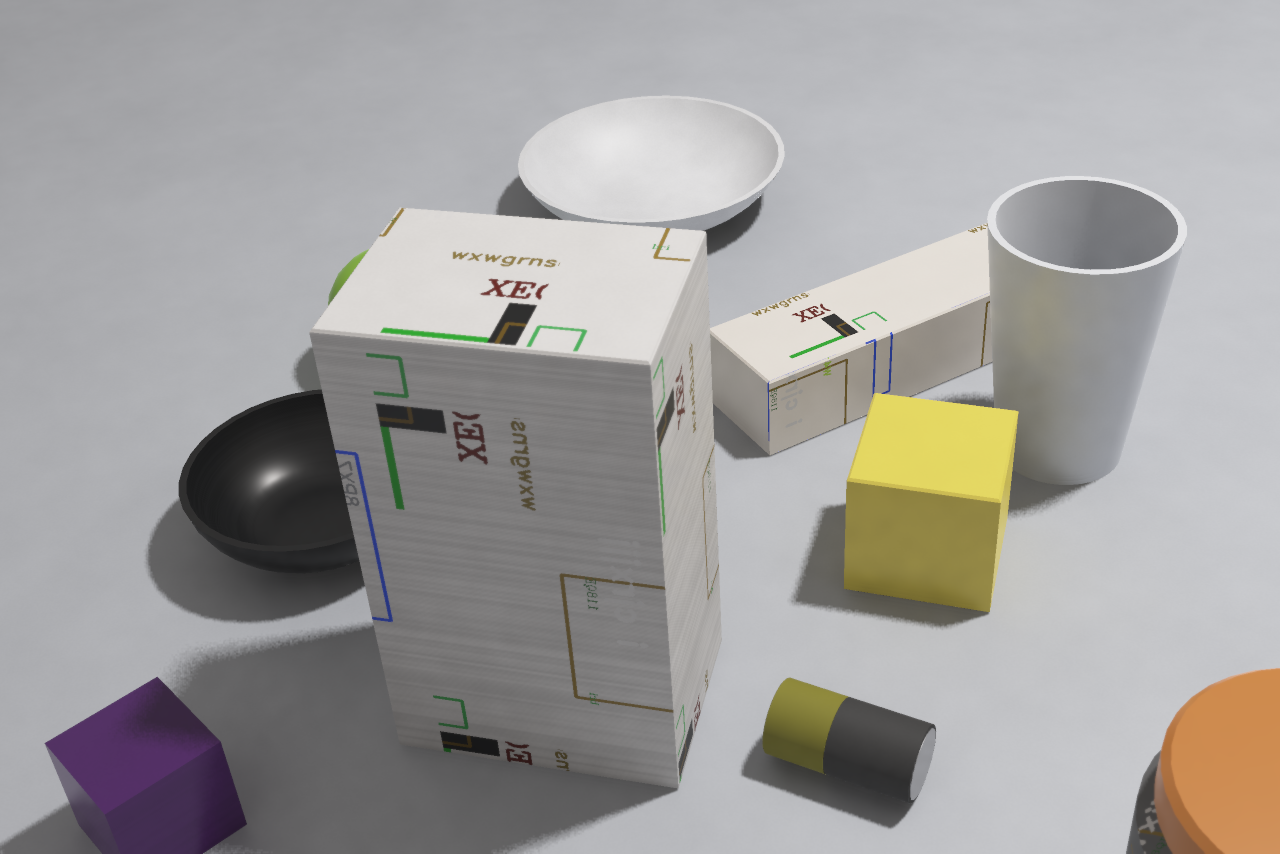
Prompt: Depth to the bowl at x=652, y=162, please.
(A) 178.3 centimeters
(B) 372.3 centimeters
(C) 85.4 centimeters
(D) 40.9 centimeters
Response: C

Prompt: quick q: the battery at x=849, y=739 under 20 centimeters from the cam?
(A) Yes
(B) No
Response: B

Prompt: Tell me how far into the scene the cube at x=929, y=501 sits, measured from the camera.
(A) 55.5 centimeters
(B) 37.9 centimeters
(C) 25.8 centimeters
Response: A

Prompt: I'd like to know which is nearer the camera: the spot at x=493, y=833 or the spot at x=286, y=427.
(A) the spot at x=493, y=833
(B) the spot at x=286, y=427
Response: A

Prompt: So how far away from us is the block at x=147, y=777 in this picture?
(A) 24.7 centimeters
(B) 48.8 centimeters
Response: B

